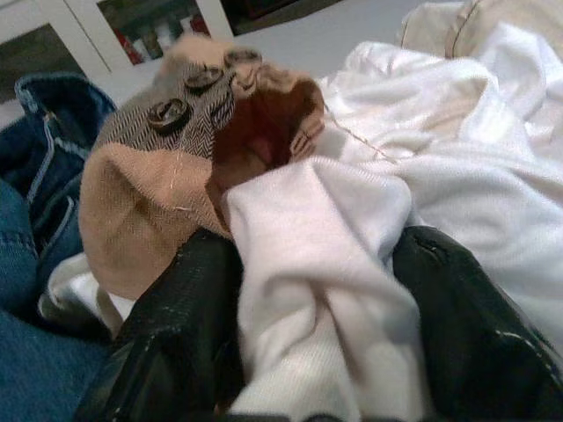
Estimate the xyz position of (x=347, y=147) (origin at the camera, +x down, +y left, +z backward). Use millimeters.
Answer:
(-22, -23, -125)

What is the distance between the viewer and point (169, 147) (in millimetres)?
91

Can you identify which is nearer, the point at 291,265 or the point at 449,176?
the point at 291,265

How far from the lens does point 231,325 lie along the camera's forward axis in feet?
0.25

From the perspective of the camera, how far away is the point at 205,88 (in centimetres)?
9.8

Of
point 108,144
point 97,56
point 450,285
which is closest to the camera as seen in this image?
point 450,285

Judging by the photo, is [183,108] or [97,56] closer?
[183,108]

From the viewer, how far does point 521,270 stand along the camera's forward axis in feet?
0.29

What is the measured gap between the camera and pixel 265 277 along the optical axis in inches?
2.61

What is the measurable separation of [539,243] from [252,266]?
7.0cm

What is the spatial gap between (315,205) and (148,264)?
5.3 cm

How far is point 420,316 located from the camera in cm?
7.5

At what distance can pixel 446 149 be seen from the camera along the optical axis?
11.5 centimetres

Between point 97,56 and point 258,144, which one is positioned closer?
point 258,144

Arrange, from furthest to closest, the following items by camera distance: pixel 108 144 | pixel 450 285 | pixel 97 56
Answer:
1. pixel 97 56
2. pixel 108 144
3. pixel 450 285

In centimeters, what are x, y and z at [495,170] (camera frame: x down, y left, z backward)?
(-1.1, -5.6, -9.4)

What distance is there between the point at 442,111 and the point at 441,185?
59 millimetres

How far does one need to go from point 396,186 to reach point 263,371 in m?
0.05

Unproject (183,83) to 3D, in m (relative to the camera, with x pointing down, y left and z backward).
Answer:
(-0.036, 0.028, -0.101)

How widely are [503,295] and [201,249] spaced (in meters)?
0.06

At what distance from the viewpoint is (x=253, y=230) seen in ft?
0.24

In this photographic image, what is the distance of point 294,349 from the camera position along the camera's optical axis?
0.06 metres
